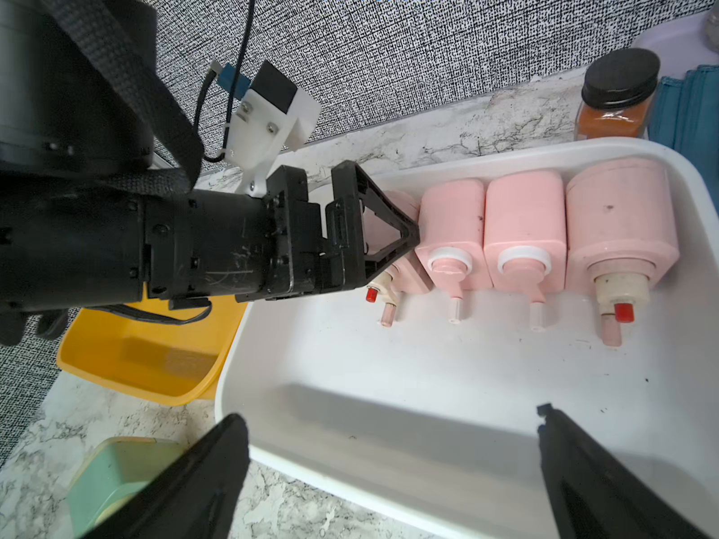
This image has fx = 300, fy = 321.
If a hand at the photo's centre retreats from the spice jar, does it go left or right?
A: right
B: left
Answer:
B
If someone looks at a mirrored copy of this photo, which side, left or right, should they search for the spice jar?
A: right
B: left
Answer:
B
